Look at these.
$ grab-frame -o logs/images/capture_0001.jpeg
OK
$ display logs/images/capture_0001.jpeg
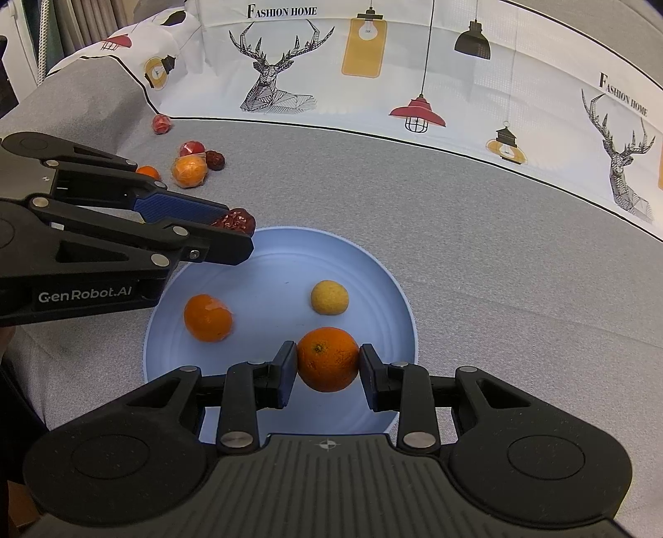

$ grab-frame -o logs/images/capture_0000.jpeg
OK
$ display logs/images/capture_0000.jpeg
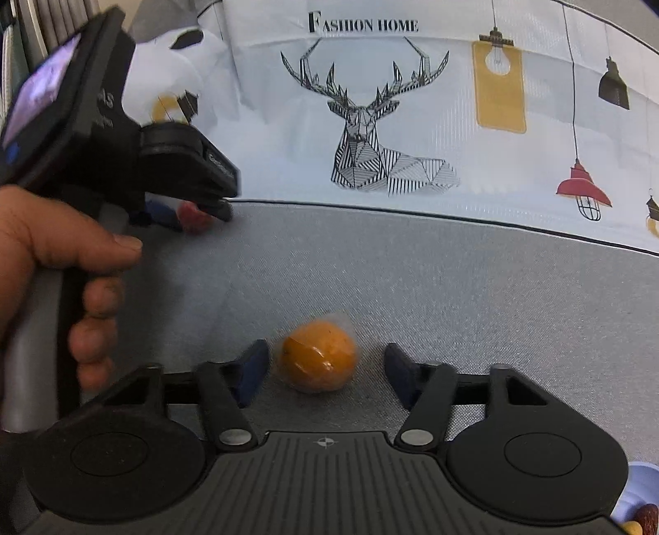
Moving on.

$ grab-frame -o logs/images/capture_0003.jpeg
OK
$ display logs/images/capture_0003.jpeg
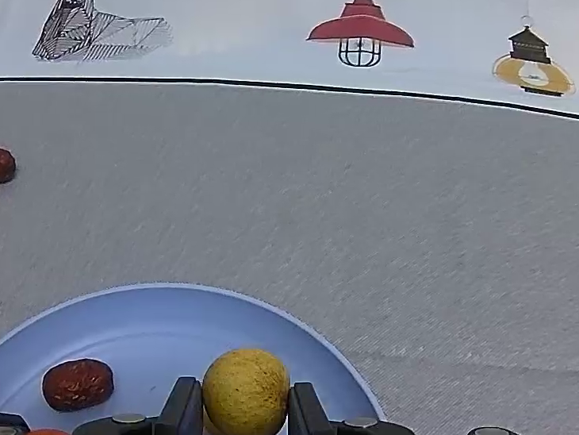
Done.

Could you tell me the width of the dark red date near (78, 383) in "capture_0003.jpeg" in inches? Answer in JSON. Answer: {"estimate_in": 0.9}
